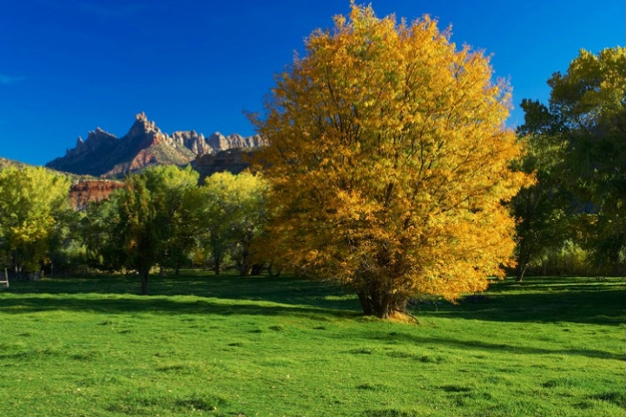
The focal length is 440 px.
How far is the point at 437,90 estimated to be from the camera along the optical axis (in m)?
17.9

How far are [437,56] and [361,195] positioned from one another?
21.3 feet

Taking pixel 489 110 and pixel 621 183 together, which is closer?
pixel 489 110

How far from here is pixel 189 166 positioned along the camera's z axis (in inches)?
2441

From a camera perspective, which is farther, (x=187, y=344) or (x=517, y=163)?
(x=517, y=163)

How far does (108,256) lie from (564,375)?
2862 centimetres

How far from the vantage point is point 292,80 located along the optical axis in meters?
19.2

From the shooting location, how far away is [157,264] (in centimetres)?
3281

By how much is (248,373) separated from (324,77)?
41.4ft

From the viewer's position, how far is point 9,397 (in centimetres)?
763

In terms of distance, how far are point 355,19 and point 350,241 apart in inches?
367

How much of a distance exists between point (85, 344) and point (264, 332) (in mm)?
5747

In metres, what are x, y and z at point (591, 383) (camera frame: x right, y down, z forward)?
(6.02, 3.78, 9.48)

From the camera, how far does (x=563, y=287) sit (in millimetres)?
40469

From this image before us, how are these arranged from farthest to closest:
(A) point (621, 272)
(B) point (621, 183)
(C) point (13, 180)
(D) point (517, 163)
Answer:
(C) point (13, 180) > (A) point (621, 272) > (D) point (517, 163) > (B) point (621, 183)

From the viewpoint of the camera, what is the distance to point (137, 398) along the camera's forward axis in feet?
25.2

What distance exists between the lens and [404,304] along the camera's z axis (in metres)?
21.6

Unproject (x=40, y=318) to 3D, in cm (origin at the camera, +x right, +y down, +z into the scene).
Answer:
(-1081, 435, 1739)

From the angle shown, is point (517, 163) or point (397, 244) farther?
point (517, 163)

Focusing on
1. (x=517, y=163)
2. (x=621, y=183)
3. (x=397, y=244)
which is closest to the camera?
(x=397, y=244)

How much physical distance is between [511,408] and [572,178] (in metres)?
23.9

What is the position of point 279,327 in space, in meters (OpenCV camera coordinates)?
(-1.27, 4.45, 16.47)

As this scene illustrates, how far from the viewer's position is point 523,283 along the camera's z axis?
147 feet
